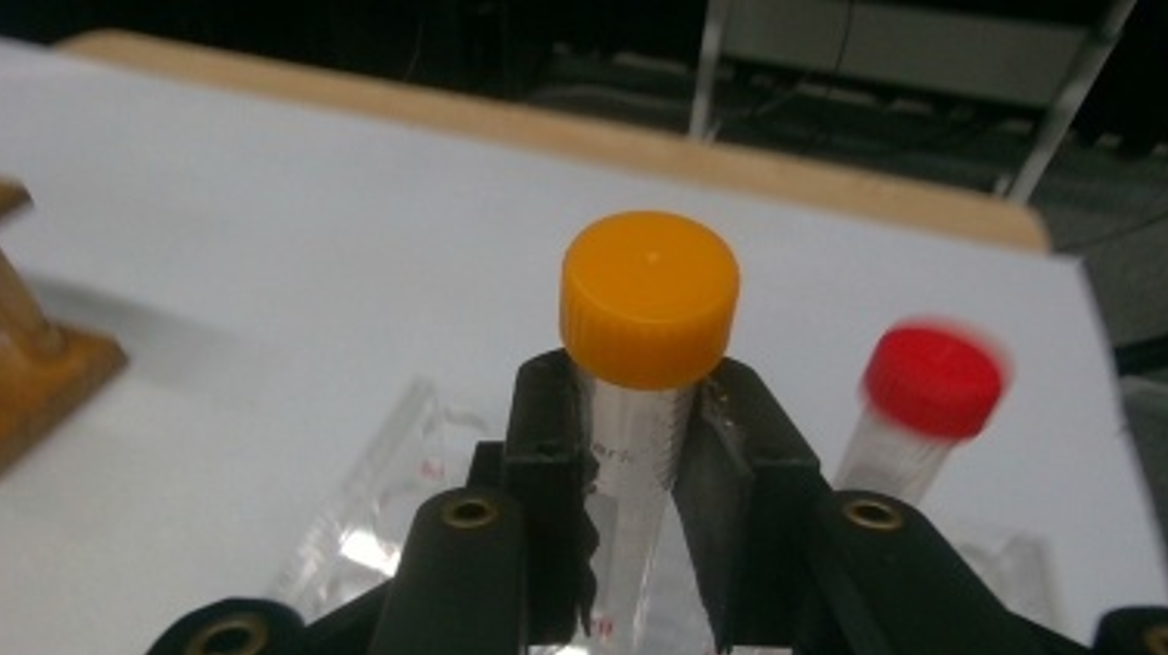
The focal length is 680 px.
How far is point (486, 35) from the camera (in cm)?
164.4
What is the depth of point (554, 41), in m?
2.140
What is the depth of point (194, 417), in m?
0.267
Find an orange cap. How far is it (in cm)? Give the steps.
Location: (650, 271)
Edges: (643, 389), (654, 213)
Size in pixels = sqrt((654 - 643)**2 + (389 - 213)**2) = 176 px
True size ~ 1.8 cm
Distance from the camera = focal length * true size / size in pixels = 680 * 1.8 / 176 = 7.0 cm
